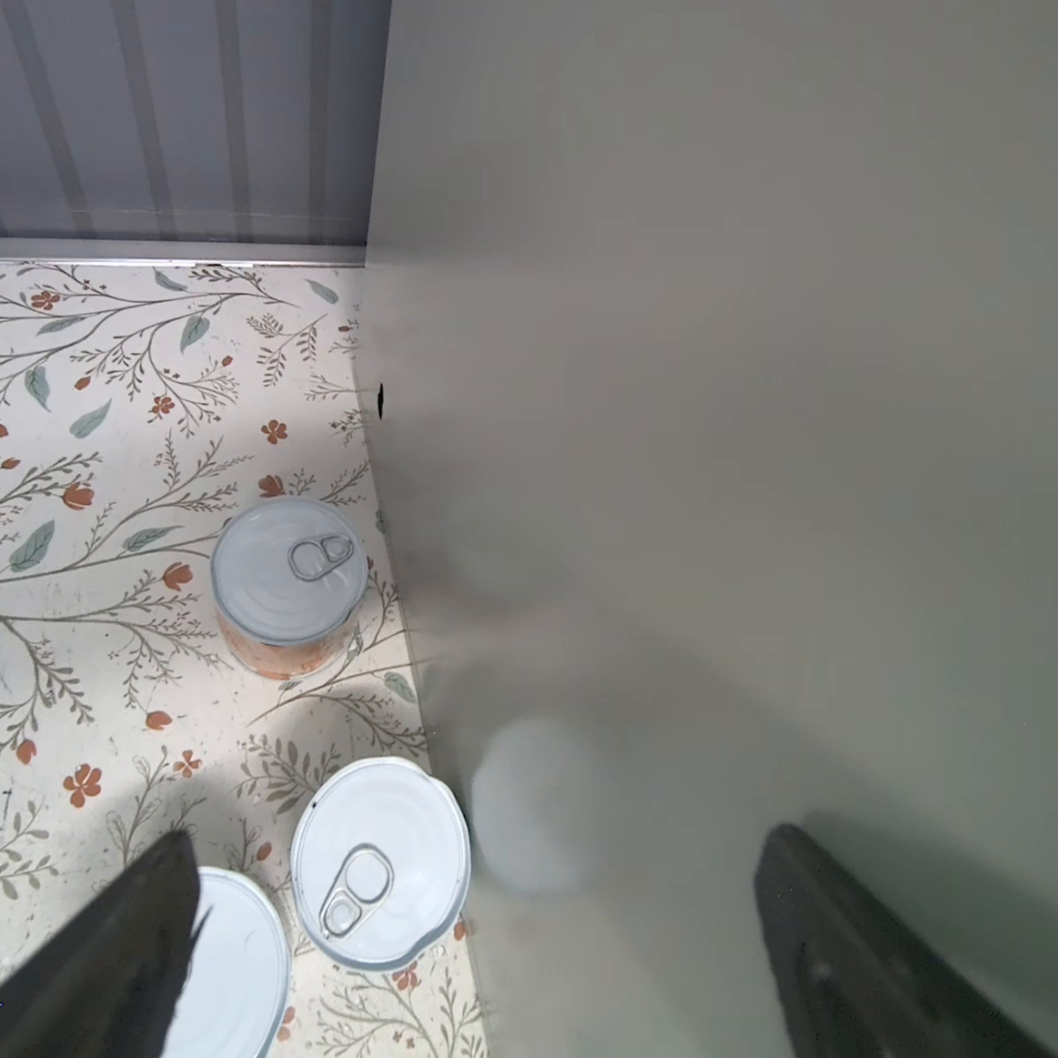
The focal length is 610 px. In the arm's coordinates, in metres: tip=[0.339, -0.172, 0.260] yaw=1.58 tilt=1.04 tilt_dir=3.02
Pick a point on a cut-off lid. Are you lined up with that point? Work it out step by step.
Cut-off lid: pixel (242, 968)
Going straight down, the gripper lands at: (368, 904)
Error right in the image ≈ -0.045 m
Error up in the image ≈ -0.020 m
Image right, in the arm's axes = (cos(yaw), sin(yaw)) = (cos(1.58), sin(1.58)) = (-0.009, 1.000)
Image up, in the arm's axes = (-sin(yaw), cos(yaw)) = (-1.000, -0.009)
Move = error right * image right + error up * image up = -0.045 * (-0.009, 1.000) + (-0.020) * (-1.000, -0.009) = (0.020, -0.045) m
Target = tip + move = (0.339, -0.172) + (0.020, -0.045) = (0.359, -0.217) m
Length of the move = sqrt(0.020^2 + (-0.045)^2) = 0.049 m
Lined up (within 0.02 m)? 0.049 >= 0.02, so no
